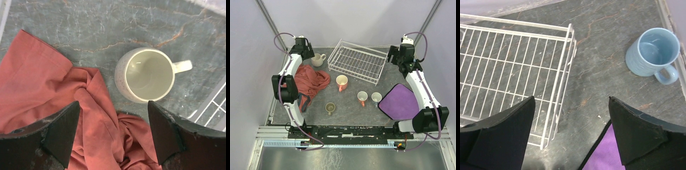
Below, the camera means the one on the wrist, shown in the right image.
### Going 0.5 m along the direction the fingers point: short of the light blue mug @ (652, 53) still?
No.

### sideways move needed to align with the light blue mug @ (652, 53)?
Right: 8.9 in.

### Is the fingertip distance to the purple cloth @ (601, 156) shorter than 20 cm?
No.

